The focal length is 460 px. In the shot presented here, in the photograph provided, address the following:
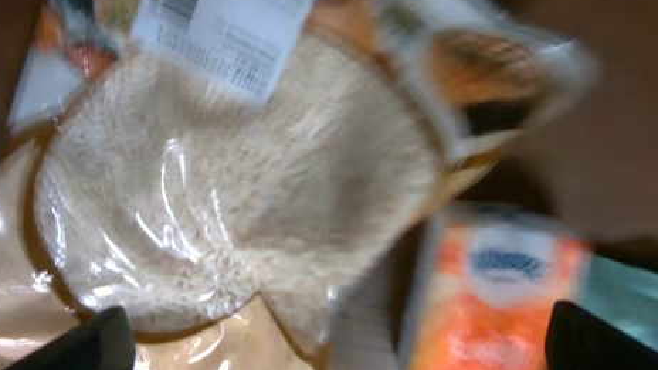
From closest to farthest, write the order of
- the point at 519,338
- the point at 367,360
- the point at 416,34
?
the point at 416,34 < the point at 519,338 < the point at 367,360

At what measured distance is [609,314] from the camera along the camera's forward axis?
160mm

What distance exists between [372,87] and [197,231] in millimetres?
73

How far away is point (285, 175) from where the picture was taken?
0.465 ft

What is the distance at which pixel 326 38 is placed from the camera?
0.437 ft

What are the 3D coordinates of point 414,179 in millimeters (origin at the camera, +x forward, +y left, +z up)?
(134, -25, 2)

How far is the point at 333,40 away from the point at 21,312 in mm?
145

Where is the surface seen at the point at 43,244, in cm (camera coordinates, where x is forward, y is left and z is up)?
(16.2, 9.9, -2.1)

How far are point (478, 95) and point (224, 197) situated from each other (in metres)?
0.084

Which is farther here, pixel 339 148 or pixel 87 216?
pixel 87 216

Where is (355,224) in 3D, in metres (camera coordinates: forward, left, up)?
(0.140, -0.008, -0.012)

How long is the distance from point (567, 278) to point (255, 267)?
4.06 inches

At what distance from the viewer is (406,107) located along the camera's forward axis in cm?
13.1

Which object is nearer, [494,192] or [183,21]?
[183,21]

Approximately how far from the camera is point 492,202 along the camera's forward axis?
168mm

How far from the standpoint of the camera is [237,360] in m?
0.163

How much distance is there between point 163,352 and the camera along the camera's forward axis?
16.7 cm

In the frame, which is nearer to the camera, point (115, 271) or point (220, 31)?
point (220, 31)

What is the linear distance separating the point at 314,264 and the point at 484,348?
64mm

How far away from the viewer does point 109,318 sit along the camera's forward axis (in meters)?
0.089

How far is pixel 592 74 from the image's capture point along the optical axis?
0.510 ft

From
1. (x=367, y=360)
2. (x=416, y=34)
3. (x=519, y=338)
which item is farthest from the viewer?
(x=367, y=360)

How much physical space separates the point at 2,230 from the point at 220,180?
80mm
